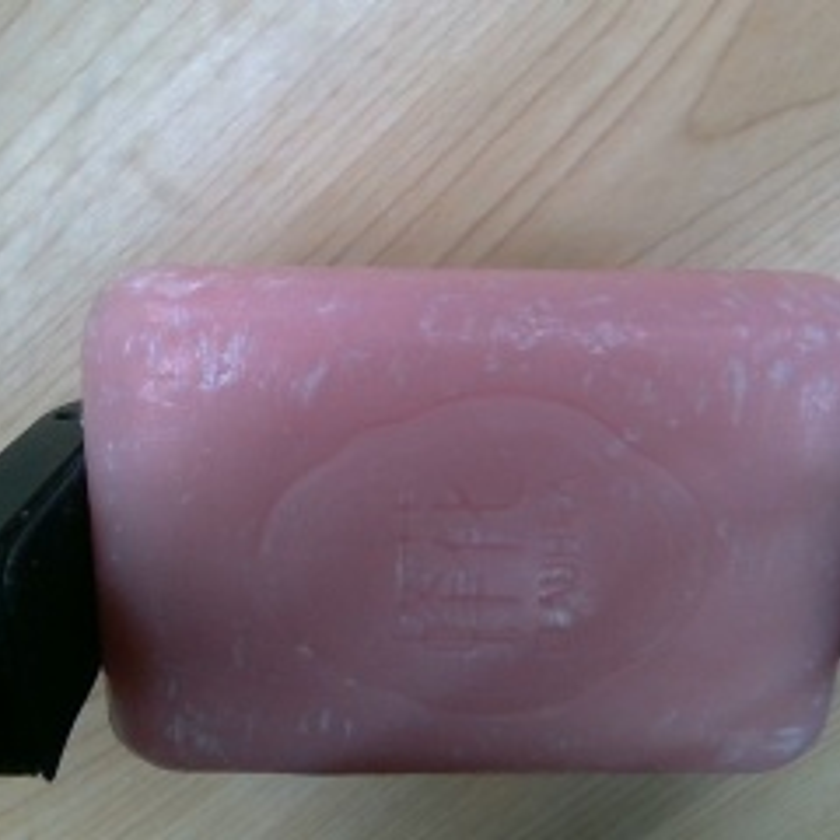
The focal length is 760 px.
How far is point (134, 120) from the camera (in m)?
0.107
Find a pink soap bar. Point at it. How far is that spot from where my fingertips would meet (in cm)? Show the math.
Where the fingertips would meet: at (446, 433), depth ≈ 11.2 cm
Pink soap bar: at (477, 491), depth ≈ 6.5 cm
Forward = object depth - fingertip depth = 6.5 - 11.2 = -4.7 cm
Right of the fingertips ≈ -0.1 cm
Down from the fingertips ≈ 0.4 cm
Total distance = sqrt(forward^2 + right^2 + down^2) = sqrt((-4.7)^2 + (-0.1)^2 + 0.4^2) = 4.7 cm
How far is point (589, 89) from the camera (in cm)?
10.7
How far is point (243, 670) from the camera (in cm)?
7.0
